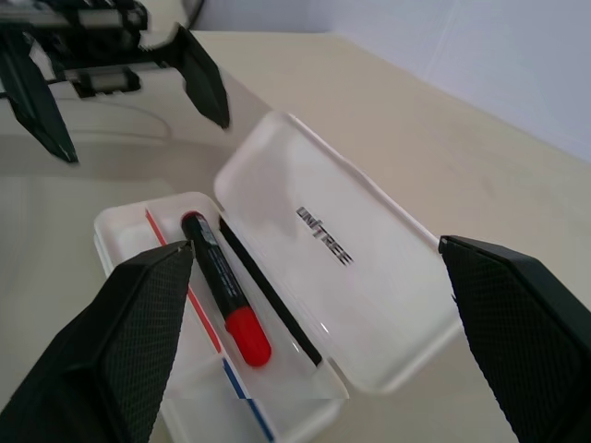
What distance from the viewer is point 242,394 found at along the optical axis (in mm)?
197

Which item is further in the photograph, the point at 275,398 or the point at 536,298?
the point at 275,398

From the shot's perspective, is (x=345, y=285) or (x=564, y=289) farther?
(x=345, y=285)

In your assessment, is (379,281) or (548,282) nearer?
(548,282)

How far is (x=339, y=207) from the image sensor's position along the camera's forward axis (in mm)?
233

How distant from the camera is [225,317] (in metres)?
0.224

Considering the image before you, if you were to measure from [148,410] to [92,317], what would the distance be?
0.071 feet

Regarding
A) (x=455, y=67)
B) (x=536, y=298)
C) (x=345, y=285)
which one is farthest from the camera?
(x=455, y=67)

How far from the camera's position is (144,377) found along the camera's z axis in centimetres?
6.8

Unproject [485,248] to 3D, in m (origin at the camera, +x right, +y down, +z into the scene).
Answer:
(0.045, 0.007, 0.083)

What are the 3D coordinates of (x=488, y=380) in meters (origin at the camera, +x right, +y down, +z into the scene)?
(0.043, 0.035, 0.078)

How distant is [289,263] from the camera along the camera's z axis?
246 mm

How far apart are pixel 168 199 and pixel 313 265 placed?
13.0cm

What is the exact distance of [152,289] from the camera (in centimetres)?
7.4

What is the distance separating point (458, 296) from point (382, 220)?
0.125m

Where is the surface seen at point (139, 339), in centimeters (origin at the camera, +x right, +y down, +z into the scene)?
(-2.8, 2.2, 6.7)

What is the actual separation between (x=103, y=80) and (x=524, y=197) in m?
0.447

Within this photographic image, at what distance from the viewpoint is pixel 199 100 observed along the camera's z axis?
0.219m

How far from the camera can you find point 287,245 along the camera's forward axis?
25.0 cm

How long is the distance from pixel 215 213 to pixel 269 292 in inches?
3.28

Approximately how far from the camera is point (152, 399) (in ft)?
0.233

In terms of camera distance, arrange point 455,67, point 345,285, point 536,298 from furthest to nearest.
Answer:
point 455,67, point 345,285, point 536,298

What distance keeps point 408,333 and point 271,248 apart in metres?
0.105
